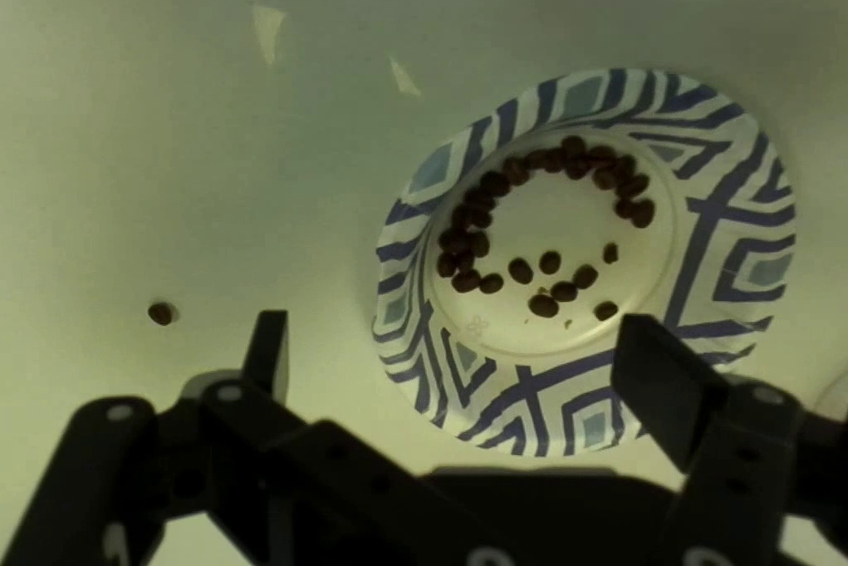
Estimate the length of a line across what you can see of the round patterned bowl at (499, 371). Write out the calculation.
Actual size ≈ 14.8 cm
Edge pixels: (402, 391), (759, 130)
Apparent size = √((759 − 402)² + (391 − 130)²) = 442 px
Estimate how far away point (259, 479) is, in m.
0.099
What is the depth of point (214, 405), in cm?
11.1
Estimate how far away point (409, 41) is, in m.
0.212
